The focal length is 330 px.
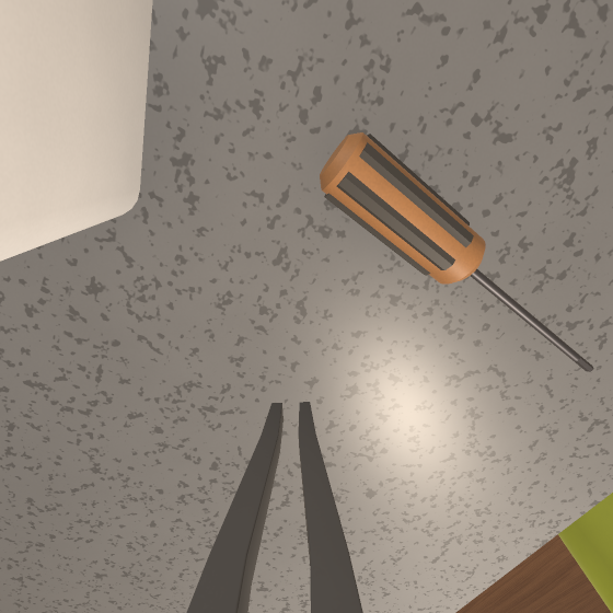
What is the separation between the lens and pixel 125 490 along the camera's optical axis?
0.589 feet

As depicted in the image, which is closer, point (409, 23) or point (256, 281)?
point (409, 23)

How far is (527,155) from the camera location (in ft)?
0.371

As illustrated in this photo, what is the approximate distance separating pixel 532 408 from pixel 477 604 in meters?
1.922

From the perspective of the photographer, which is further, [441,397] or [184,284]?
[441,397]

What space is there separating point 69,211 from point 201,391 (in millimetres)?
96

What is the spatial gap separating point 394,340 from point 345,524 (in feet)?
0.424

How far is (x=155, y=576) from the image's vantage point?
0.216 metres

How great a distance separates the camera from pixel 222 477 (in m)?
0.177

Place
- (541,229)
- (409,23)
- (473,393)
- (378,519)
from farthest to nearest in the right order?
(378,519) → (473,393) → (541,229) → (409,23)

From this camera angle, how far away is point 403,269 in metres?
0.130

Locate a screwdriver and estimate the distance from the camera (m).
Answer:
(414, 220), 0.100 m

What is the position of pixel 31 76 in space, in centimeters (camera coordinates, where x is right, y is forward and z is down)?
(-4.9, 5.9, -4.1)

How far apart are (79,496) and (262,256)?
17.2 centimetres

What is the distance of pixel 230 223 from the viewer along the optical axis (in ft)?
0.393

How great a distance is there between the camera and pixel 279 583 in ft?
0.736

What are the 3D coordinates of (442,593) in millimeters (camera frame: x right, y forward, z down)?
(98, 236, 206)

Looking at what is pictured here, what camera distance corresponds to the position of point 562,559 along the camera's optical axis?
132.3cm
